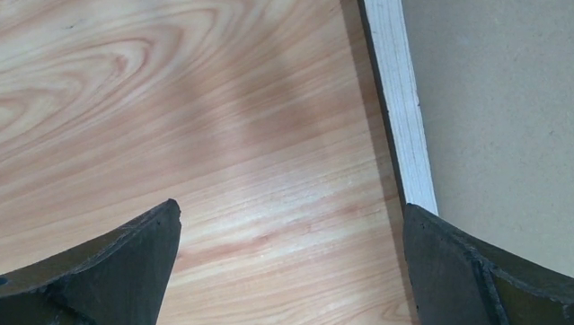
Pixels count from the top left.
Range to the spot at pixel (21, 159)? (in metres)
=> 0.217m
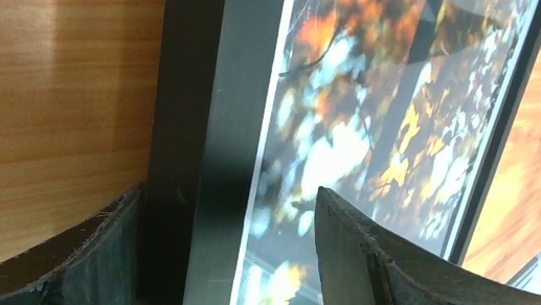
Range to the spot at pixel (163, 156)? (in metres)
=> 0.122m
